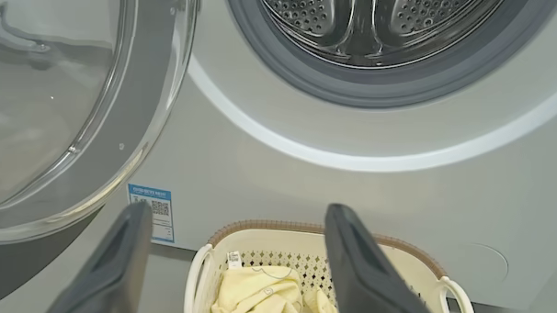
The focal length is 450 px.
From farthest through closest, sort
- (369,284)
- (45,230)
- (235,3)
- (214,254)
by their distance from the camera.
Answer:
(214,254), (235,3), (45,230), (369,284)

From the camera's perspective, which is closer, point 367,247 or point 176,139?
point 367,247

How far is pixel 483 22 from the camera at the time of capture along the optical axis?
0.47 meters

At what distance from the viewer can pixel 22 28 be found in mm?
290

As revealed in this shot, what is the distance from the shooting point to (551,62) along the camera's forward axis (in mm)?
468

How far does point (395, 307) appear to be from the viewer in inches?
3.13

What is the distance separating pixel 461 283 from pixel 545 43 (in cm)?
33.0

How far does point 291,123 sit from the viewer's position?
0.55 metres

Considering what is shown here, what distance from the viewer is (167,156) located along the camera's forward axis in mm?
578

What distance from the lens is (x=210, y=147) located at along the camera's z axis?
560 millimetres

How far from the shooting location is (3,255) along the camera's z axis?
32.9 cm

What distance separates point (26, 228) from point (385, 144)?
409mm

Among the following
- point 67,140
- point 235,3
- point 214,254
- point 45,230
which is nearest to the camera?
point 45,230

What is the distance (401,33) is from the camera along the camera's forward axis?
0.51 metres

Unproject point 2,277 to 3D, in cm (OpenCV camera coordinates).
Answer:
(-21.2, 9.4, 33.3)

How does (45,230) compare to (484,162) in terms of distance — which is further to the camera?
(484,162)

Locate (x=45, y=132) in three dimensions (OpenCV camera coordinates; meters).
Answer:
(-0.173, -0.018, 0.324)

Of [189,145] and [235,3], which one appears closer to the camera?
[235,3]

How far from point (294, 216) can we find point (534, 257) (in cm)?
29.8

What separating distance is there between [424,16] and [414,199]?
213 mm

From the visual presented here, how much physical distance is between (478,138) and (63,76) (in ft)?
1.41

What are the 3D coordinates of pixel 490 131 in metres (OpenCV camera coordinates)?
(0.229, -0.027, 0.518)

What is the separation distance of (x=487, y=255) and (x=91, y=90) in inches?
20.17
